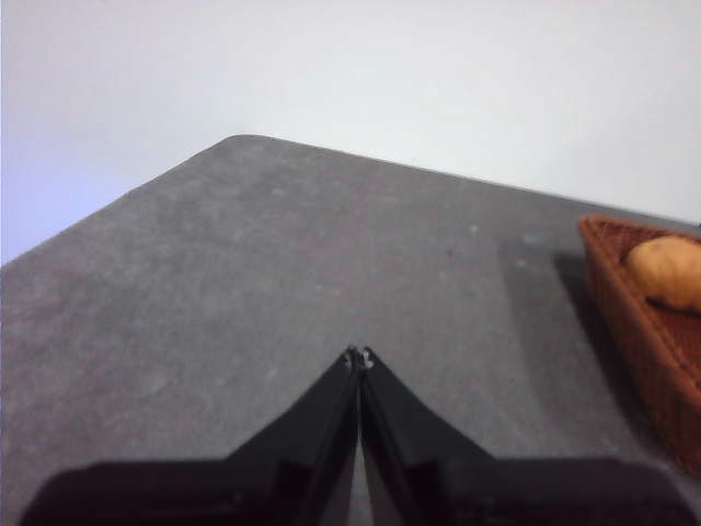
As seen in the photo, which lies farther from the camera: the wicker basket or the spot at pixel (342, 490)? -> the wicker basket
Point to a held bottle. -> I can't see the held bottle here.
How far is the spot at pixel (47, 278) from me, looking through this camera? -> 0.361 m
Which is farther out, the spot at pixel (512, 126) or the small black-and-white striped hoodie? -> I don't see a small black-and-white striped hoodie.
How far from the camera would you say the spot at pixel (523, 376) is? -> 0.351 m
